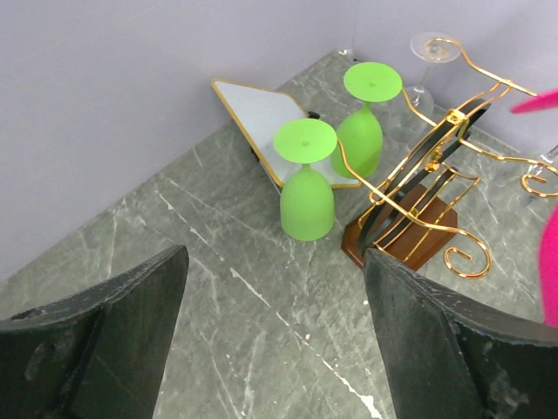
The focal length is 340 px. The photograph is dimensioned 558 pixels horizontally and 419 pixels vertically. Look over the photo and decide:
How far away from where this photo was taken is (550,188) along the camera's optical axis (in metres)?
0.670

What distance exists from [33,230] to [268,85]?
1.849 ft

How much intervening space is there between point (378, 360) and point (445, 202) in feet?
1.046

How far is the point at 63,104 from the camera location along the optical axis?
1.625 ft

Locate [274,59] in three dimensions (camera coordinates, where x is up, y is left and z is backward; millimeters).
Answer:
(340, 9, -762)

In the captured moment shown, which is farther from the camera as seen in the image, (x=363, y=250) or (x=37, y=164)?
(x=37, y=164)

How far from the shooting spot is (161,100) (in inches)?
24.20

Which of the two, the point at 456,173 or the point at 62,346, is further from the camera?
the point at 456,173

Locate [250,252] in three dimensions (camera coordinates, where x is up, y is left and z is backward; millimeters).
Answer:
(-74, 50, -618)

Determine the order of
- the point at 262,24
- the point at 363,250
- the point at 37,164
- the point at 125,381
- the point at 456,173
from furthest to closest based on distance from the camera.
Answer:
the point at 262,24 > the point at 456,173 > the point at 37,164 > the point at 363,250 > the point at 125,381

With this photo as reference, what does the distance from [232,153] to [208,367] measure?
0.425 meters

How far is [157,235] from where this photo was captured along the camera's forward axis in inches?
25.26

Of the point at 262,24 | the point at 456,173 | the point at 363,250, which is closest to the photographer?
the point at 363,250

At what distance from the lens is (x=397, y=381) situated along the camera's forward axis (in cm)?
10.9

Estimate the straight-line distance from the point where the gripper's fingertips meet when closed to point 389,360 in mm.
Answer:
59

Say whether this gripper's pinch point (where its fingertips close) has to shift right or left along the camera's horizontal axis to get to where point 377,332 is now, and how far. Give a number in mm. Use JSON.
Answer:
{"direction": "right", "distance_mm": 37}

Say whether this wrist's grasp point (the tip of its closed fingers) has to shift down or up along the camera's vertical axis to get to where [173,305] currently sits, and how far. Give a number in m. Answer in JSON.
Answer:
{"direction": "down", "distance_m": 0.018}

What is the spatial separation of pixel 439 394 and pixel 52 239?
28.11 inches

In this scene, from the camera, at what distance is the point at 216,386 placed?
0.510 metres

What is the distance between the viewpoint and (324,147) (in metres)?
0.398

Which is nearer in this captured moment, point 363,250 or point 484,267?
point 363,250

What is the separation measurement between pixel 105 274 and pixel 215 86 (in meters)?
0.398

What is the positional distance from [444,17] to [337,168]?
433mm

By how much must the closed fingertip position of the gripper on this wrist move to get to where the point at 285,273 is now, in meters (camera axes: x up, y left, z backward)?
(-0.089, -0.012, -0.447)

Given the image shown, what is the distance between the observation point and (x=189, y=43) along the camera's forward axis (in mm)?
582

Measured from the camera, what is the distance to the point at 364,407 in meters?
0.490

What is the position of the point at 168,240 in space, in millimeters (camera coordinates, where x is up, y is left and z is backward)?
(-53, 204, -636)
